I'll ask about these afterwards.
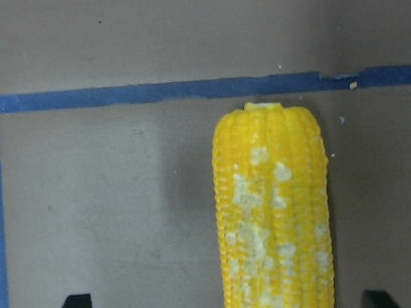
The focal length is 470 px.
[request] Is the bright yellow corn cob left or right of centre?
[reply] right
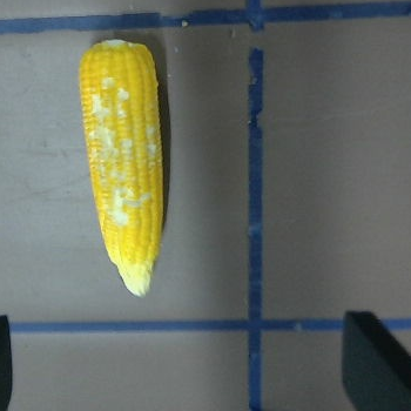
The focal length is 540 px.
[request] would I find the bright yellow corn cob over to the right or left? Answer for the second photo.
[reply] left
